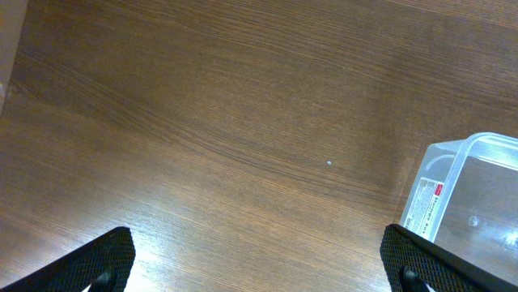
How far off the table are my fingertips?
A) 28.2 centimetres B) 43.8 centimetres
A) 28.2 centimetres
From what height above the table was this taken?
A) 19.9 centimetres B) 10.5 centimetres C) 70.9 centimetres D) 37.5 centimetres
D) 37.5 centimetres
